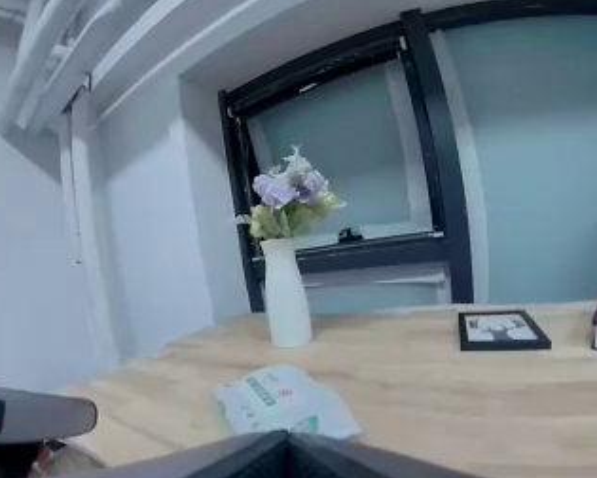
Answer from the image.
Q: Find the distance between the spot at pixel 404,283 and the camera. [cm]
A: 107.4 cm.
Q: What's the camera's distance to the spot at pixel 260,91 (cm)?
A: 127.5 cm.
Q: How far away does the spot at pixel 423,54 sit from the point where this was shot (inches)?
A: 37.3 in.
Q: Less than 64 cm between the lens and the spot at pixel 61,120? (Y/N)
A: N.
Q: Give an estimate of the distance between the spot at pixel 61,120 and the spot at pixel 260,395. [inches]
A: 73.1 in.
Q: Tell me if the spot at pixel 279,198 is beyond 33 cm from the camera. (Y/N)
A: Y.
